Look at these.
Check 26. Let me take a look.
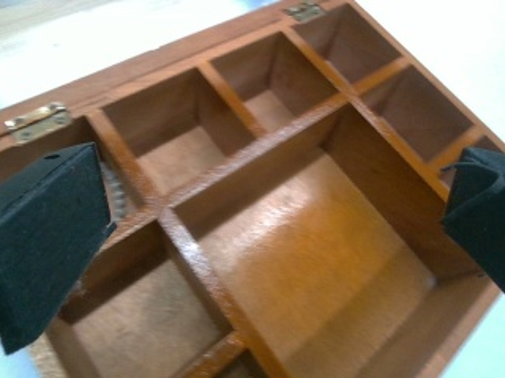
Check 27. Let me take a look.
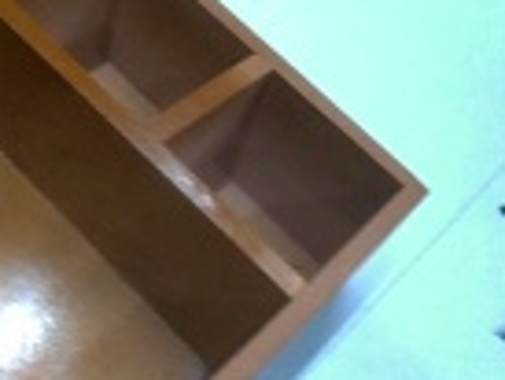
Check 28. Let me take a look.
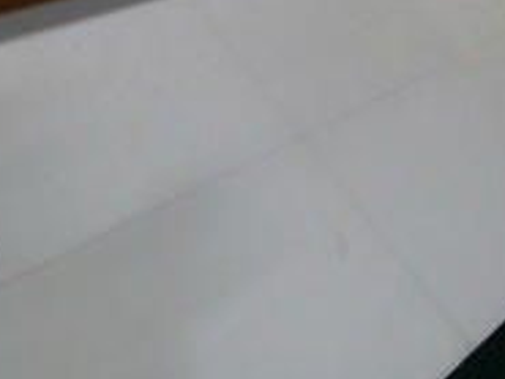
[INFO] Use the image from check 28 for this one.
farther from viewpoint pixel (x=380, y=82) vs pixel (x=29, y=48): pixel (x=380, y=82)
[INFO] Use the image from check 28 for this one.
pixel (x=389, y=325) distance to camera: 22 cm
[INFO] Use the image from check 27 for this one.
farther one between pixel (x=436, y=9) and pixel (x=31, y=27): pixel (x=436, y=9)
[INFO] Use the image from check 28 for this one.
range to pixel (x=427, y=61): 31 cm
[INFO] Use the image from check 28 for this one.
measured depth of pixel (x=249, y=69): 26 cm
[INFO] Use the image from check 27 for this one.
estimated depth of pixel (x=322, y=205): 28 cm
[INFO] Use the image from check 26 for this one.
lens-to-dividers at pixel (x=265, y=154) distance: 18 cm
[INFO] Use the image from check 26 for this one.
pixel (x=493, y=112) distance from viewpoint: 30 cm
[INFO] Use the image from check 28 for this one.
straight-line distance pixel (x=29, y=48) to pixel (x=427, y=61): 19 cm
